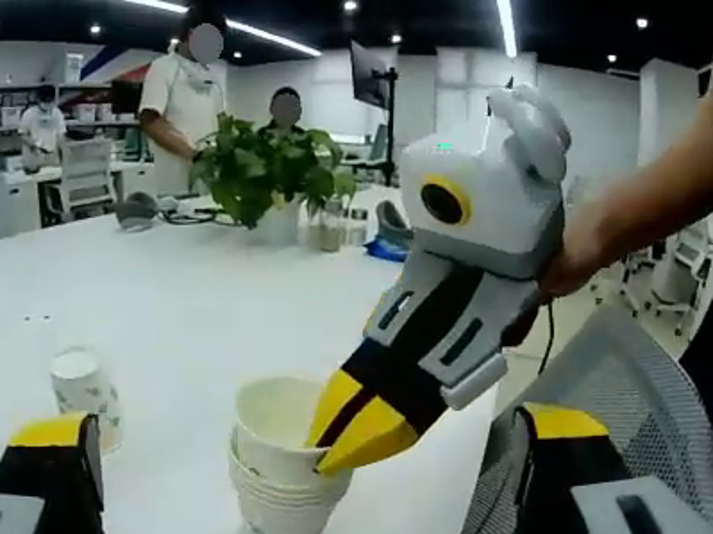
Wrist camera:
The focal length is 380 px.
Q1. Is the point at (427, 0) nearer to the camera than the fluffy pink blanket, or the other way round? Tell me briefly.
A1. I can't spot any fluffy pink blanket.

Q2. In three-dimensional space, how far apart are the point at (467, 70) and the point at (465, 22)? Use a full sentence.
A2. Measured point to point, the point at (467, 70) and the point at (465, 22) are 0.86 meters apart.

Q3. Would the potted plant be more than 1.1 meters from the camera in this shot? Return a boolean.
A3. False

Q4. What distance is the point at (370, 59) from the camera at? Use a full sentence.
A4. The photo places the point at (370, 59) at a depth of 2.13 meters.

